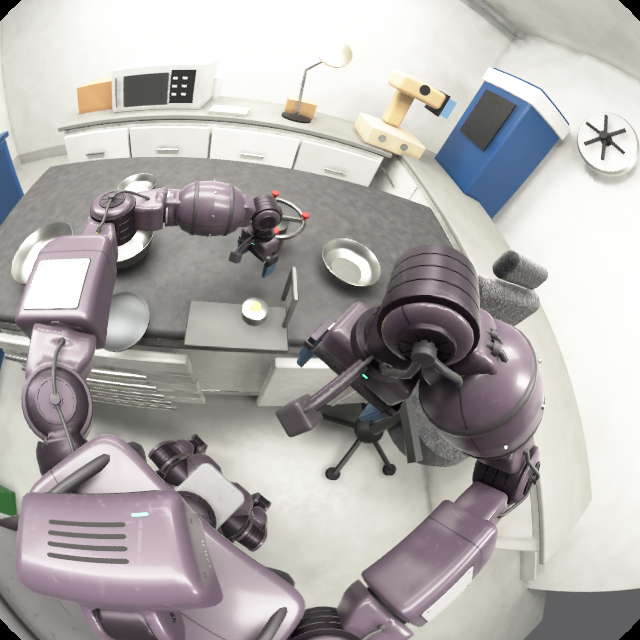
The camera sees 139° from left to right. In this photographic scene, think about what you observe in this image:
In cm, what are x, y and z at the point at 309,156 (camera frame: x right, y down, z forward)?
(-8.5, -132.4, 185.6)

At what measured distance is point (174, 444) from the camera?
32.17 inches

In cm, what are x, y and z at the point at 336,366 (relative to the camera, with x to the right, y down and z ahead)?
(1.6, 4.5, 25.5)

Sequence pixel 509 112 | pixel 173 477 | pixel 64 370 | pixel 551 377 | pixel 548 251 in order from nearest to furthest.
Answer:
pixel 64 370, pixel 173 477, pixel 551 377, pixel 509 112, pixel 548 251

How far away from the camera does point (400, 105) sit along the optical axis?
1706 millimetres

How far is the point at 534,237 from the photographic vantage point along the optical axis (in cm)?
181.6

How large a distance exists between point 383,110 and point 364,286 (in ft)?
9.97

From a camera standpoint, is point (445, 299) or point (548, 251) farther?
point (548, 251)

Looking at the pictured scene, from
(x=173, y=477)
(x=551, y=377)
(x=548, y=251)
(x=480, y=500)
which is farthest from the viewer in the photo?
(x=548, y=251)

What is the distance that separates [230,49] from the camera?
162.2cm

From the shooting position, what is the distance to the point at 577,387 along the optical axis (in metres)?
1.35

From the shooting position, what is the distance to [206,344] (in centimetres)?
62.8

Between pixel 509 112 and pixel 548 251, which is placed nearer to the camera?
pixel 509 112

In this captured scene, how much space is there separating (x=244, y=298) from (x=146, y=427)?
105.3cm

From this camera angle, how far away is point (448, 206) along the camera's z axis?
5.187 ft

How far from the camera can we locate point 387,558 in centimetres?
23.4

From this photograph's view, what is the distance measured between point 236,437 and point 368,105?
11.804 ft

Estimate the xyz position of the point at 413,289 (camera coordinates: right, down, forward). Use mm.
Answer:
(54, -18, 146)

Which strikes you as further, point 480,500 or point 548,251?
point 548,251

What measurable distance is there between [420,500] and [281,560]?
0.96m

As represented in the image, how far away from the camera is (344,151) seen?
6.034 feet

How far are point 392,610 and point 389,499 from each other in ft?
4.78

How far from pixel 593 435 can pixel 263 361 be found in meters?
2.47
